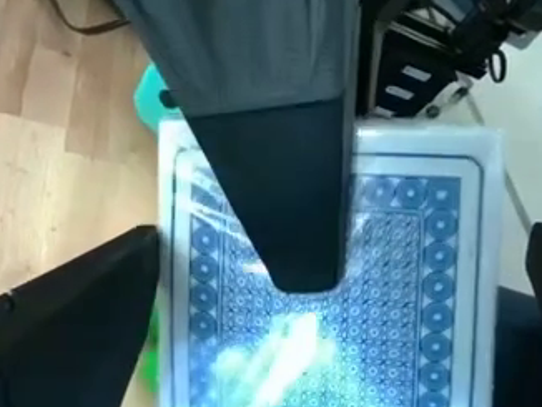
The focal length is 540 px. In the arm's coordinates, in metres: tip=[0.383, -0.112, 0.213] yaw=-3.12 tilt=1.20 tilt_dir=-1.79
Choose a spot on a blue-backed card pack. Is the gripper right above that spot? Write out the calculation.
Blue-backed card pack: pixel (349, 364)
Spot straight below the gripper: (350, 245)
Gap right in the picture ≈ 0.005 m
Gap up in the picture ≈ -0.020 m
Picture right, in the arm's axes = (cos(yaw), sin(yaw)) = (cos(-3.12), sin(-3.12)) = (-1.000, -0.022)
Picture up, in the arm's axes = (-sin(yaw), cos(yaw)) = (0.022, -1.000)
Move = gap right × picture right + gap up × picture up = 0.005 × (-1.000, -0.022) + (-0.020) × (0.022, -1.000) = (-0.005, 0.020) m
New position = tip + move = (0.383, -0.112) + (-0.005, 0.020) = (0.378, -0.092) m
Length of the move = √((-0.005)² + 0.020²) = 0.021 m
Lined up (within 0.02 m)? 0.021 ≥ 0.02, so no
